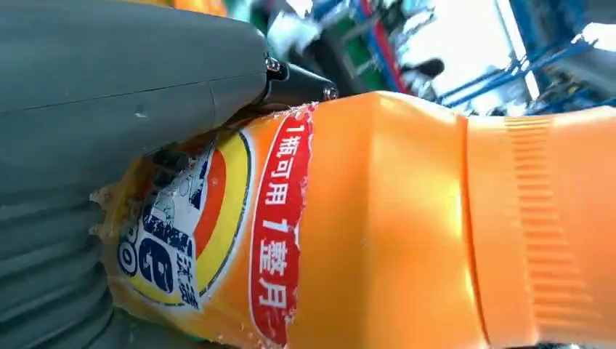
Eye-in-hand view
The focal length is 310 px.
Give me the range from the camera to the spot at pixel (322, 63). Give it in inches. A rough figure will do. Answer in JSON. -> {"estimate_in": 35}
